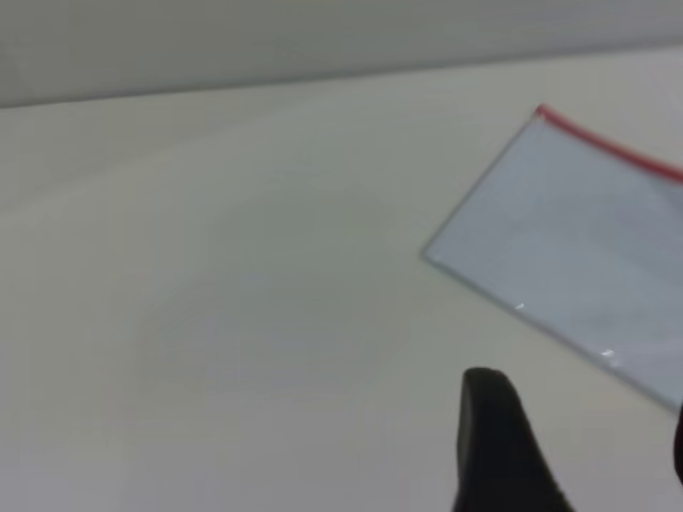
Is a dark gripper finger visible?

Yes, at the bottom.

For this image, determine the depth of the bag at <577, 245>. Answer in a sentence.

The picture puts the bag at <577, 245> at a depth of 0.617 m.

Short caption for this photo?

Red-edged pouch on a pale table

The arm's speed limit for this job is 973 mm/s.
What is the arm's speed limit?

The arm's speed limit is 973 mm/s.

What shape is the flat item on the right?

It looks rectangular, though part of it is out of view.

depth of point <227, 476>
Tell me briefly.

From the lens, point <227, 476> is about 0.509 m away.

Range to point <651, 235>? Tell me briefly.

The camera sees point <651, 235> at a depth of 0.625 m.

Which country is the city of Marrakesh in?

Morocco

